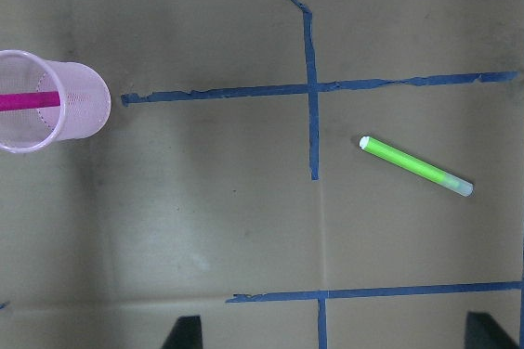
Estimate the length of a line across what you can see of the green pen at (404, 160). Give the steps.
Physical size: about 13.3 cm
Edges: (361, 141), (471, 191)
Size in the image = sqrt((471 - 361)^2 + (191 - 141)^2) = 121 px
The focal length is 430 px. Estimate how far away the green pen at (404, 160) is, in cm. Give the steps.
Distance = focal length * physical size / size in the image = 430 * 13.3 / 121 = 47.3 cm
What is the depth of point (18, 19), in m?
0.458
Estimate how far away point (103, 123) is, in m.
0.468
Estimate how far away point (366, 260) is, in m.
0.496
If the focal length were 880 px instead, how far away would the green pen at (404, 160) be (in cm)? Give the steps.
Distance = focal length * physical size / size in the image = 880 * 13.3 / 121 = 96.7 cm
